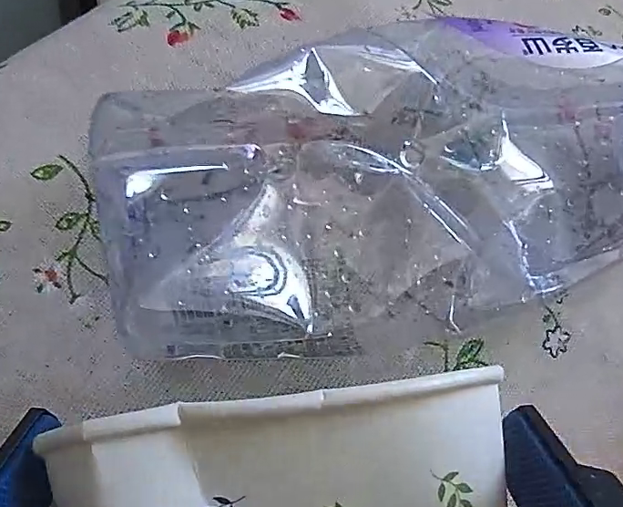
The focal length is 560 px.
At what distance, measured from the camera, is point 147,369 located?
0.122m

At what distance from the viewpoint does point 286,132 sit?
0.108m

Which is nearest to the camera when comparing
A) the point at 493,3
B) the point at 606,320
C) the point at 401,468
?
the point at 401,468

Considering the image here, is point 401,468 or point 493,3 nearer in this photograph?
point 401,468

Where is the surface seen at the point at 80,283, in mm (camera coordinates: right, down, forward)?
(-54, 7, 124)

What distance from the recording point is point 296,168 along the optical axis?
0.353 feet

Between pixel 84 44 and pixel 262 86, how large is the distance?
7.1cm

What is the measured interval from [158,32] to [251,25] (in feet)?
0.089

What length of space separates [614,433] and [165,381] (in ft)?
0.402

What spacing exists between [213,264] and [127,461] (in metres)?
0.037

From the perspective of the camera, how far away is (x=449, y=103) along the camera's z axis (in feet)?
0.403

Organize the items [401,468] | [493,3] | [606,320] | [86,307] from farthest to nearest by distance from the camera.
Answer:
[493,3] → [606,320] → [86,307] → [401,468]

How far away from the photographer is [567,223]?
0.427 feet

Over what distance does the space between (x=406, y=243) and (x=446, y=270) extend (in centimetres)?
1.1

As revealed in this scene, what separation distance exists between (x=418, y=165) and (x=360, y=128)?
0.016 m

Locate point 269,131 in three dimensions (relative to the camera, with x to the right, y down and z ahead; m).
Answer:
(-0.008, -0.023, 0.106)

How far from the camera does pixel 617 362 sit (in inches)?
5.73

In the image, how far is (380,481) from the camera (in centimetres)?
8.6

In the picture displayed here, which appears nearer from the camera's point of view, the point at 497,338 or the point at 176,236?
the point at 176,236

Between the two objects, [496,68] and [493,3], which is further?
[493,3]

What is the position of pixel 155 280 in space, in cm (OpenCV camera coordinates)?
(-2.6, 0.4, 9.2)

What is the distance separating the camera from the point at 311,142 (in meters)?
0.110

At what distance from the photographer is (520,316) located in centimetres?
14.4
